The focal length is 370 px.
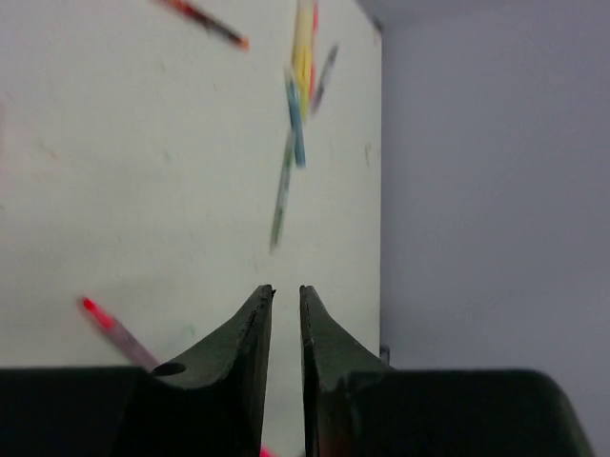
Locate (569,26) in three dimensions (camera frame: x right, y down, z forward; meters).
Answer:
(0.479, -0.380, 0.680)

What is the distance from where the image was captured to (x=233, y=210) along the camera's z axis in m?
0.365

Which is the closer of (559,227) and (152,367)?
(152,367)

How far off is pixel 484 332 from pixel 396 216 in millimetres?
305

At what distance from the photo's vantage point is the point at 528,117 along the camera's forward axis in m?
0.715

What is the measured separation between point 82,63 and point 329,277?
0.425 meters

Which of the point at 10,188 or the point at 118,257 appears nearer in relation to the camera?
the point at 10,188

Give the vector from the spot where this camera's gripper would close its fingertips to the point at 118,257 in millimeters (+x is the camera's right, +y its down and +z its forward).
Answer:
(-125, -6, 108)

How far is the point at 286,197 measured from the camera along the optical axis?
0.445 metres

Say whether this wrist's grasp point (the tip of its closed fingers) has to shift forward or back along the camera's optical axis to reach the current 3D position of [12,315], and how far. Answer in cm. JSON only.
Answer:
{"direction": "forward", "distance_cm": 5.2}

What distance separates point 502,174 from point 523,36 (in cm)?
26.8

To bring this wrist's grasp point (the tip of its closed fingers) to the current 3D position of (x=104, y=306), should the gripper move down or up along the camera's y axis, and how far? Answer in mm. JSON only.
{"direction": "down", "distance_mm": 26}

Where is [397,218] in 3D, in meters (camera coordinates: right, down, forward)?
(0.196, -0.029, 0.838)

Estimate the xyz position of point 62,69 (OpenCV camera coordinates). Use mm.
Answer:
(-149, -97, 220)

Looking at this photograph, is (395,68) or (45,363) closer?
(45,363)

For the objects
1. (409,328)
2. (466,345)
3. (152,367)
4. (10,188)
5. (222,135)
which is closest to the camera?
(10,188)

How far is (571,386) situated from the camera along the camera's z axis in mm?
700

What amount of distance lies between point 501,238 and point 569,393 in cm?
31.8

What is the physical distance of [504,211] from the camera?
0.741 metres

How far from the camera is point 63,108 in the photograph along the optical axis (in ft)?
0.723

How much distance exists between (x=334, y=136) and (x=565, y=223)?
479 millimetres

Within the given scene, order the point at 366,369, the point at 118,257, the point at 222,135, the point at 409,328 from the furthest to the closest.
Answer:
1. the point at 409,328
2. the point at 222,135
3. the point at 118,257
4. the point at 366,369

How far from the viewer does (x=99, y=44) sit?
239 millimetres

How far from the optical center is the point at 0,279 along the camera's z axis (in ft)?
0.640

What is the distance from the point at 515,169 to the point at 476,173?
0.235ft

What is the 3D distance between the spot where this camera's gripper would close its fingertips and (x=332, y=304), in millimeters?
449

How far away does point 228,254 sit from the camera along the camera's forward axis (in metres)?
0.361
